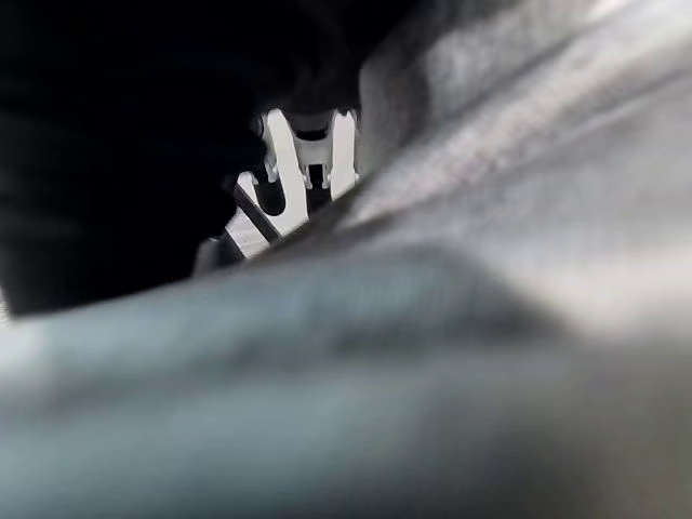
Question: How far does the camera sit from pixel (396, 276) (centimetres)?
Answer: The camera is 6.9 cm from pixel (396, 276).

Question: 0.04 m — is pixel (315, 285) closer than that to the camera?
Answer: no

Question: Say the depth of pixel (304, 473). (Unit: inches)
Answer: 2.1 in, roughly.

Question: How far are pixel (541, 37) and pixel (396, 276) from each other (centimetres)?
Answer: 7.5 cm

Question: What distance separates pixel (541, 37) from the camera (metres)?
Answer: The depth is 0.087 m.

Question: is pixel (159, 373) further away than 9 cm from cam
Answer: no

